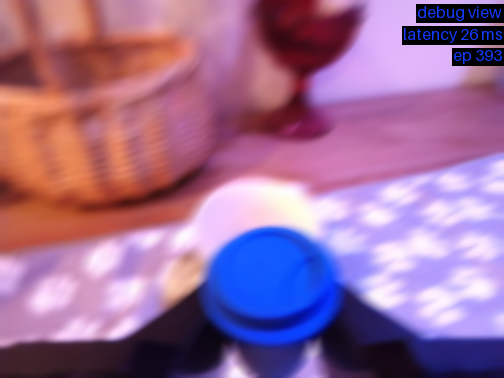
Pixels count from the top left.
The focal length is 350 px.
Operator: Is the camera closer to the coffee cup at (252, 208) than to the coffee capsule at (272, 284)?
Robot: no
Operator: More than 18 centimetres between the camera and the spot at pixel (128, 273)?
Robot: yes
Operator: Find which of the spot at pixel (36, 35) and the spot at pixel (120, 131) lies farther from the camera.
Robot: the spot at pixel (120, 131)
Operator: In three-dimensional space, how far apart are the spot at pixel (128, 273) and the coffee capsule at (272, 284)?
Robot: around 22.7 centimetres
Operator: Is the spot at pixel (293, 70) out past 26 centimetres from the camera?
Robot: yes
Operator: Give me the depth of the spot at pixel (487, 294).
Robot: around 27.1 centimetres
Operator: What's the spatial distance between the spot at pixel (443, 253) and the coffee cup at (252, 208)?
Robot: around 17.2 centimetres
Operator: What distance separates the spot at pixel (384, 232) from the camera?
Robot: around 32.3 centimetres
